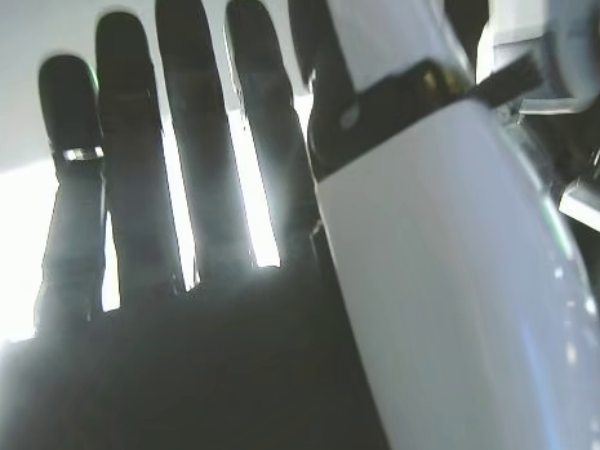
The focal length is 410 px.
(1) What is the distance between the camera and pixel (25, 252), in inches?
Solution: 13.1 in
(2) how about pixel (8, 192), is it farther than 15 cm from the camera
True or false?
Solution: true
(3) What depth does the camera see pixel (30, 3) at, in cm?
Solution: 25.8 cm
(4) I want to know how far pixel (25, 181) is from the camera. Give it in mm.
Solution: 306 mm
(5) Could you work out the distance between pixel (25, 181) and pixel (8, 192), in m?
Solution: 0.015 m
